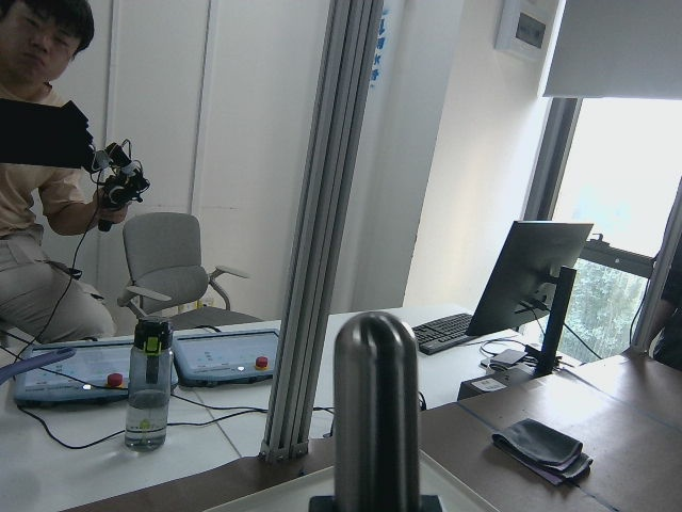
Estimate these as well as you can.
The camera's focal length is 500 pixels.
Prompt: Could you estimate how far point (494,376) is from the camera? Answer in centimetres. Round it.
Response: Approx. 124 centimetres

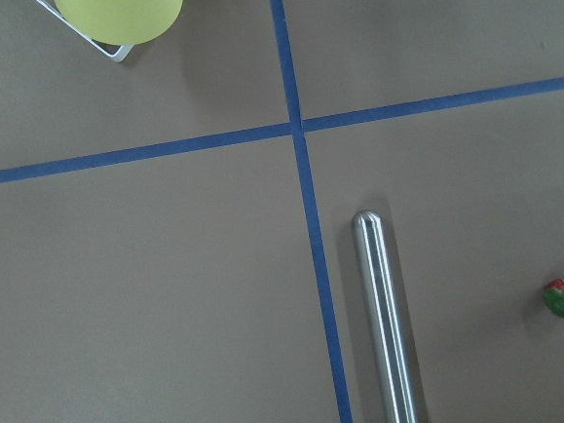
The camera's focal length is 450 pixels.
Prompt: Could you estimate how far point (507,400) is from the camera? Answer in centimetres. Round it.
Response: Approx. 37 centimetres

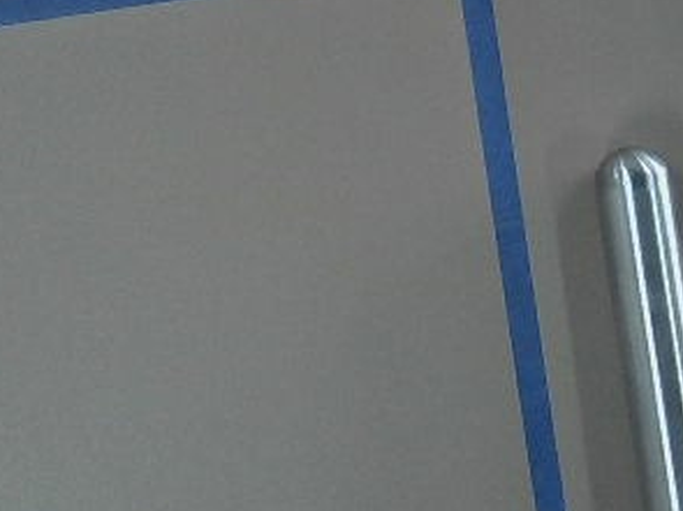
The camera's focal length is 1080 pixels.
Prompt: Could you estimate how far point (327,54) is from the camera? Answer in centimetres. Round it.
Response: Approx. 34 centimetres

